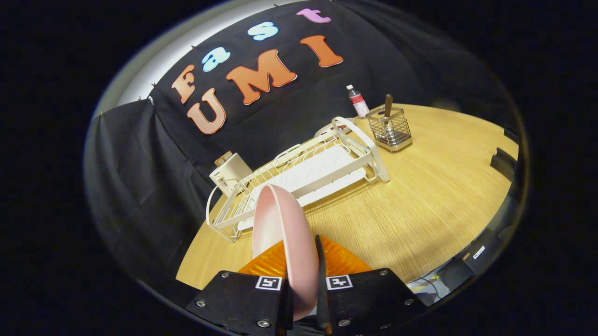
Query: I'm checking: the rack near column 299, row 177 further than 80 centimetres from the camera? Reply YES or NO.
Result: NO
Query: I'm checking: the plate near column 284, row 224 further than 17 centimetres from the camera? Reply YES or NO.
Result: NO
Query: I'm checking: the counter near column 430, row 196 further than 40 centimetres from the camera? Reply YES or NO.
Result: NO
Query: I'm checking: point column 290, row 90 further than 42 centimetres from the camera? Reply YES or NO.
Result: YES
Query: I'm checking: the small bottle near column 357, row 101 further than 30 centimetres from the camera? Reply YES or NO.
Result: YES
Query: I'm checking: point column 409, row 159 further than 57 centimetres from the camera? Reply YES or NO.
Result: NO
